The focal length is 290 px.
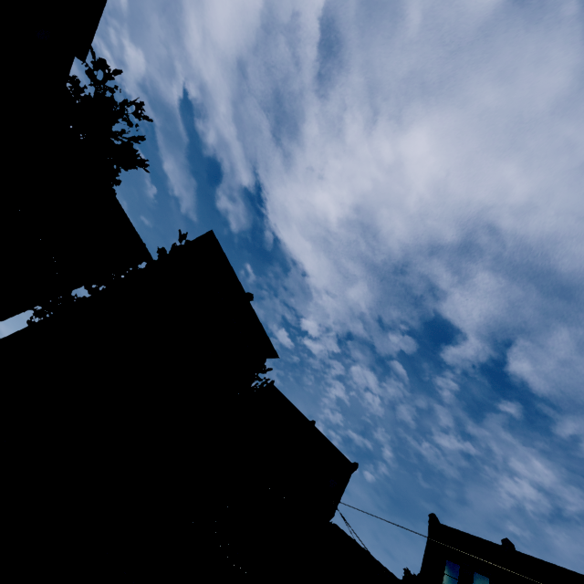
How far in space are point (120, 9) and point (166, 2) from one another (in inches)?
474

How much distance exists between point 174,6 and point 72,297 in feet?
344

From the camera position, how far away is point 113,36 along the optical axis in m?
75.0

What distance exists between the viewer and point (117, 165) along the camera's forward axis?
1329 centimetres

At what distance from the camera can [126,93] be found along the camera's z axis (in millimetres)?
78938

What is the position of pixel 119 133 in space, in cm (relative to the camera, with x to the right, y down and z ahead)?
(-750, -690, 1273)

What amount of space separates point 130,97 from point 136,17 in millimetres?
18891

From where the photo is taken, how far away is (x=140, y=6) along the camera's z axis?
75.6m

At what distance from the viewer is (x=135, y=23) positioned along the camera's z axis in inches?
3004

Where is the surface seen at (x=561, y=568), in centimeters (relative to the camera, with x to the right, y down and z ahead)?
(1718, 1765, 1861)

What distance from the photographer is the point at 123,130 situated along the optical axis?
13.2 metres

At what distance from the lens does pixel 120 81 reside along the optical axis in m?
77.8

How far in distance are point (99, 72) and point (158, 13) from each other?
2290 centimetres

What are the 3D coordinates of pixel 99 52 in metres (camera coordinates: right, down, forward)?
(-48.99, -60.81, 74.12)

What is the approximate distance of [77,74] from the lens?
72.7 meters

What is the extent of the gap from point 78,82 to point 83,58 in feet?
44.4

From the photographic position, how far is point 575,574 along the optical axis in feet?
59.6
